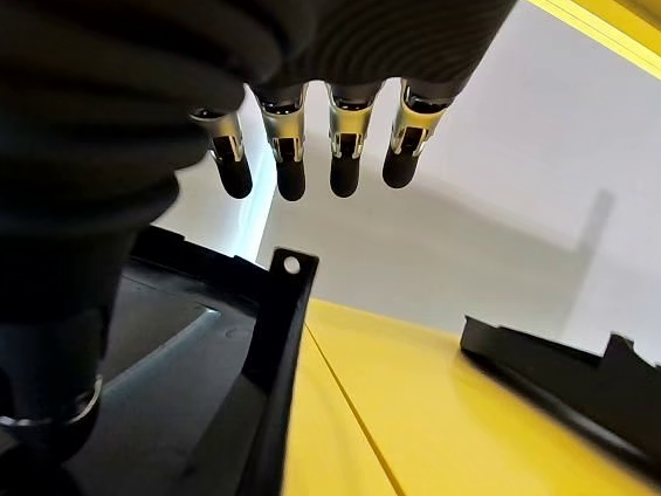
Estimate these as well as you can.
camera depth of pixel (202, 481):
10 centimeters
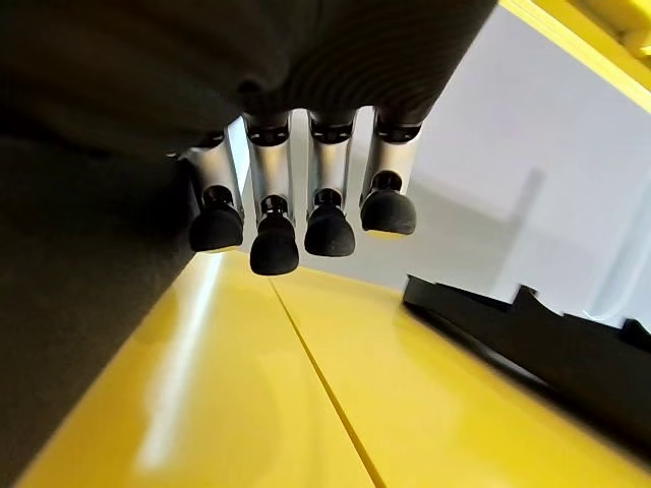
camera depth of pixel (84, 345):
8 centimeters
